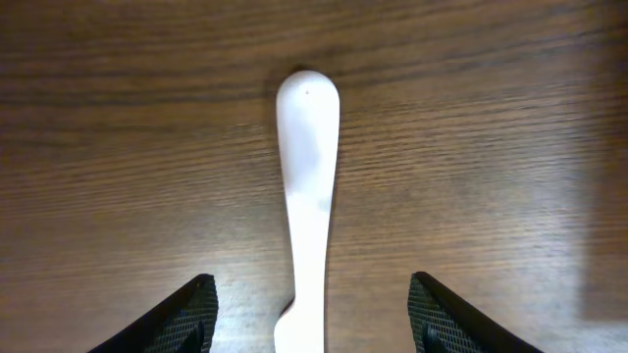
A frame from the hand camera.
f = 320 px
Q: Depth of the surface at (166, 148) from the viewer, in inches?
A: 5.0 in
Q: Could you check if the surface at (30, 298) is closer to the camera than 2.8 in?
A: No
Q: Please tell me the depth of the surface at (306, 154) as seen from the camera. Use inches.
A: 4.6 in
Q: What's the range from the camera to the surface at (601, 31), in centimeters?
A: 9.9 cm
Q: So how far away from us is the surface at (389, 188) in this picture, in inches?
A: 4.8 in
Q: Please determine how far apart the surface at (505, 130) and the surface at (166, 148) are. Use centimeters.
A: 12.7 cm
